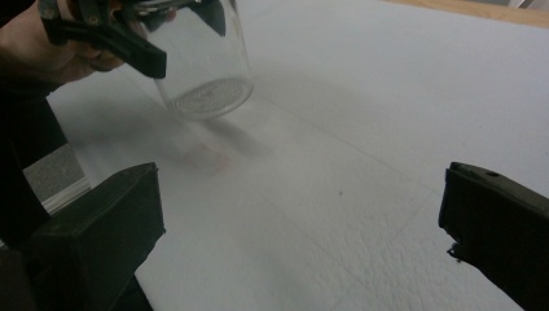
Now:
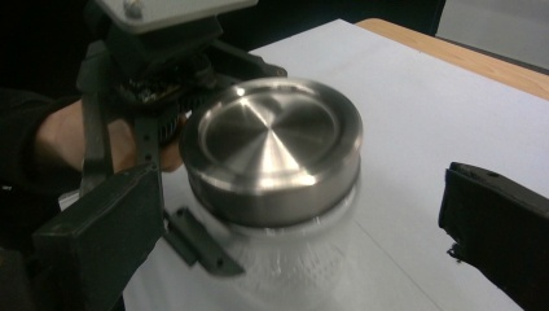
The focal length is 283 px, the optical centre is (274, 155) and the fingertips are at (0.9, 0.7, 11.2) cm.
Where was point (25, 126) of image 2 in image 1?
out of view
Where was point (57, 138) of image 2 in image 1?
[11, 38]
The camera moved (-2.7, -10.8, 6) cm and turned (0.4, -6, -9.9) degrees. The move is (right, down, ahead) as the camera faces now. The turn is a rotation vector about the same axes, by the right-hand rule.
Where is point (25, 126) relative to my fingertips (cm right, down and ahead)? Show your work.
Same point in image 1: out of view, so can't triangulate
Depth ≈ 19.5 cm
Right of the camera ≈ -17.4 cm
Down from the camera ≈ -2.0 cm
Offset = (right, down, depth) - fingertips = (-17.4, -2.0, 19.5) - (0.9, 0.7, 11.2) = (-18.3, -2.7, 8.3) cm
Is that point where the fingertips would close? no
